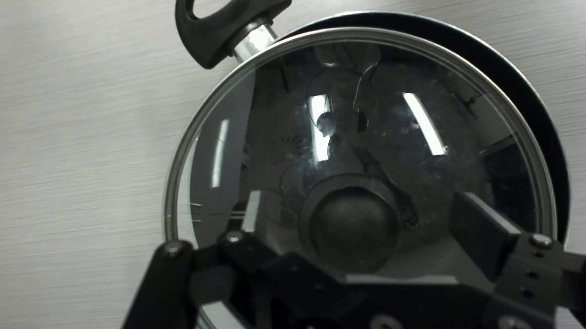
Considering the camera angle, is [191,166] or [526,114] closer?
[526,114]

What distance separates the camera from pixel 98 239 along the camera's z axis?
40.2cm

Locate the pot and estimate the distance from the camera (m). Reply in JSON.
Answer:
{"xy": [547, 123], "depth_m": 0.197}

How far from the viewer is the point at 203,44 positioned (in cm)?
23.9

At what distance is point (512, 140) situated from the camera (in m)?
0.203

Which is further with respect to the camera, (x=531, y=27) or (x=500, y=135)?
(x=531, y=27)

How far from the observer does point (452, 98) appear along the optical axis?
21.1cm

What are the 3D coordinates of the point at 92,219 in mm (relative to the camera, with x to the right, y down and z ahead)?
(-242, 64, 401)

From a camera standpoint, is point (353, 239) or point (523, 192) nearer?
point (353, 239)

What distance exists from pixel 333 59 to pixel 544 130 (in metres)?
0.134

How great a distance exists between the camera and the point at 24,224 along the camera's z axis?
420mm

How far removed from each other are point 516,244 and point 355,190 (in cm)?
7.9

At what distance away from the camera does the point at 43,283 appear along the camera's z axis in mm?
421

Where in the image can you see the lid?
(366, 77)

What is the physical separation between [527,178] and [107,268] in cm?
43.1

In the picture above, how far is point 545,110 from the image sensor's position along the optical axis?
7.70 inches

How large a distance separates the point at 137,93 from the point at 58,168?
139 millimetres

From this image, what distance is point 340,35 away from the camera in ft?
0.717

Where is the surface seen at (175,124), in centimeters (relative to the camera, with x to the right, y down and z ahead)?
(-13.1, -4.5, 37.1)
